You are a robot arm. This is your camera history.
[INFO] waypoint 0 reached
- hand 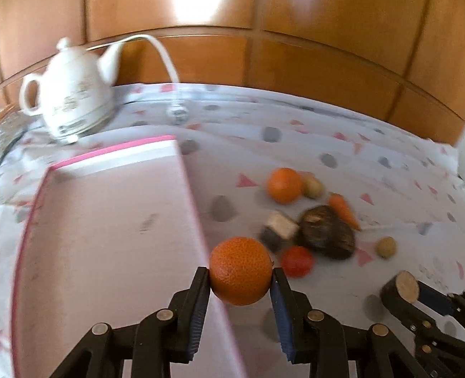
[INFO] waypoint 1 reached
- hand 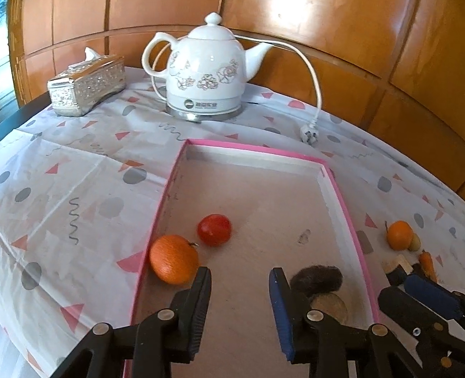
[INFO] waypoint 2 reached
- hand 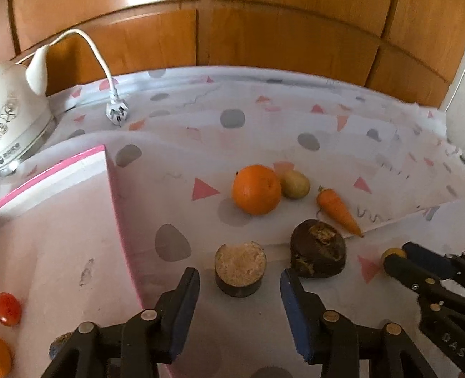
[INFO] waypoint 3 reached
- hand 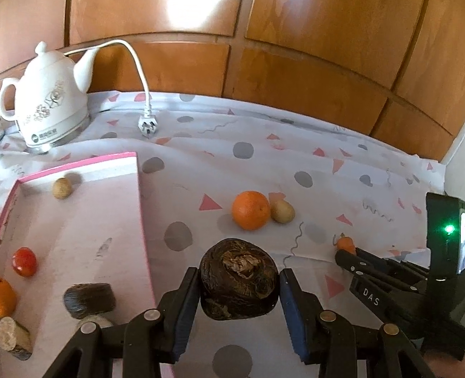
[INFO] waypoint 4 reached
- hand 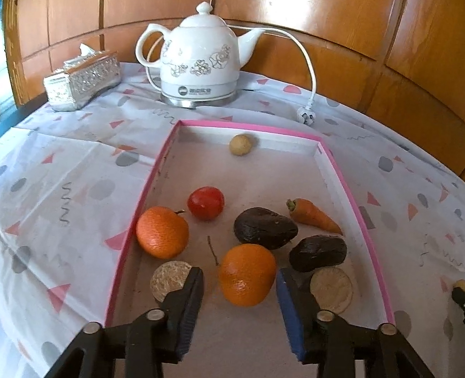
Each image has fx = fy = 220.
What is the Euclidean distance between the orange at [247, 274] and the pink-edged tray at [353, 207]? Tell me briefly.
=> The distance is about 13.7 cm.
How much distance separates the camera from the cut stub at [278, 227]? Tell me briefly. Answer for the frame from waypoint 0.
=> 18.5 cm from the camera.
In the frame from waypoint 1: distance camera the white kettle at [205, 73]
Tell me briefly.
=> It's about 31.6 cm away.
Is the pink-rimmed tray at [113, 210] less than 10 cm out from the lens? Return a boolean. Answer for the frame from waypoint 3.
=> False
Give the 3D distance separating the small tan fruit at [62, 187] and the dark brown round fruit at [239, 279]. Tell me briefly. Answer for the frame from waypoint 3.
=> My estimate is 23.3 cm.
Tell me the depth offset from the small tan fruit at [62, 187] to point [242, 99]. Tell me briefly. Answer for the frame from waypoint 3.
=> Close to 24.4 cm.
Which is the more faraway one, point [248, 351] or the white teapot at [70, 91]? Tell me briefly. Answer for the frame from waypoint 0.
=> That would be the white teapot at [70, 91].
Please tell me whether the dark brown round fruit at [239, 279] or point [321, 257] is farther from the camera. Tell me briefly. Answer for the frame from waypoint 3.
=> My answer is point [321, 257].
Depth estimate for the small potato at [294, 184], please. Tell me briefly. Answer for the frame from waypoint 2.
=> The depth is 19.0 cm.
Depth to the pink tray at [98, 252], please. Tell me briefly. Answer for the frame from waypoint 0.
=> Its depth is about 17.5 cm.
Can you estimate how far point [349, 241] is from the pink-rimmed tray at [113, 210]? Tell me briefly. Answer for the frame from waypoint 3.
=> They're about 26.9 cm apart.
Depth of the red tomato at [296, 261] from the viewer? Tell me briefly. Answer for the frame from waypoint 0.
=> About 17.0 cm.
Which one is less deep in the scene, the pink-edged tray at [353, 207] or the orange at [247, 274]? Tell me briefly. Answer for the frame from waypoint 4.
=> The orange is in front.
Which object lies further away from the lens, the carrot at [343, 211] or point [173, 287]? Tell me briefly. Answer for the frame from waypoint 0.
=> The carrot at [343, 211] is further.
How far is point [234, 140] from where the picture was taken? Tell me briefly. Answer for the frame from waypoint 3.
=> That's 33.5 cm.
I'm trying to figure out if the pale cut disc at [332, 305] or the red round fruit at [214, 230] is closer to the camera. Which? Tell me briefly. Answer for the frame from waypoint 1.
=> Going with the pale cut disc.
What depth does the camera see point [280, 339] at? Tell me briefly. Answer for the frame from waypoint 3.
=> Somewhere near 14.6 cm.
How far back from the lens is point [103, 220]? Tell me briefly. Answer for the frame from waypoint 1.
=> Roughly 20.0 cm from the viewpoint.
